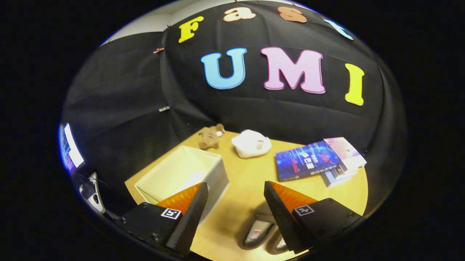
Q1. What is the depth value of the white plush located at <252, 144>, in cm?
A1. It's about 53.5 centimeters away.

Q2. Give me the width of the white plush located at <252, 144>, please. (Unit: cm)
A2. Around 15.1 centimeters, I'd say.

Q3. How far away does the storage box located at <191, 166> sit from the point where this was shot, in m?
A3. That's 0.487 meters.

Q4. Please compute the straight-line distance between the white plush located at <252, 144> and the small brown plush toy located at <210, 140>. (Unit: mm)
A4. It's about 268 millimeters.

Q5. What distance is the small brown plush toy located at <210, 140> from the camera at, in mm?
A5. About 685 millimeters.

